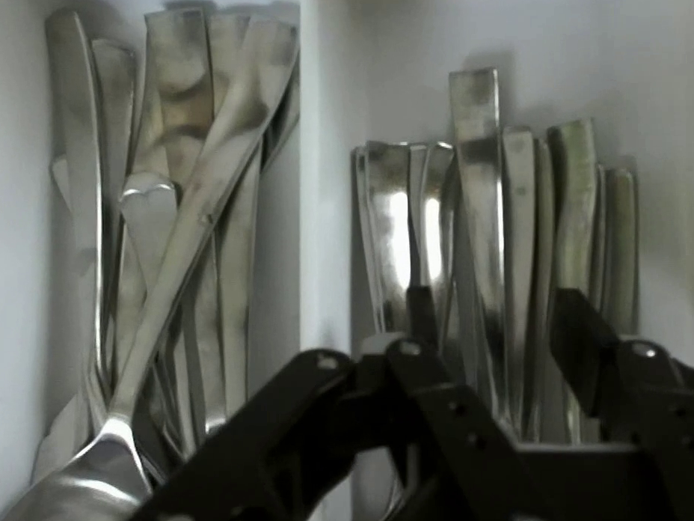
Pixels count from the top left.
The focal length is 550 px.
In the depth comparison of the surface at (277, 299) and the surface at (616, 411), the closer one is the surface at (616, 411).
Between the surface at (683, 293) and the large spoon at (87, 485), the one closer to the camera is the surface at (683, 293).
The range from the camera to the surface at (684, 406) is 9.2 cm.
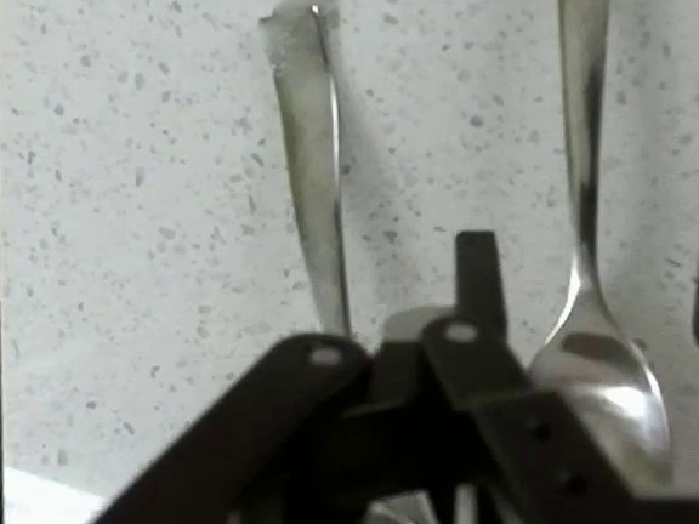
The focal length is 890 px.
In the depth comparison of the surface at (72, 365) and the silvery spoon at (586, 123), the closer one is the silvery spoon at (586, 123).
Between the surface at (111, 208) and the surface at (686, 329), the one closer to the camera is the surface at (686, 329).
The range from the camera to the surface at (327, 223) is 23.7 cm.
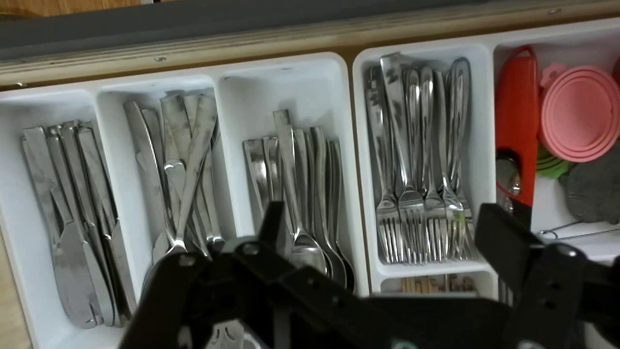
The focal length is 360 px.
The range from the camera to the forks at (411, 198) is 36.7 cm.
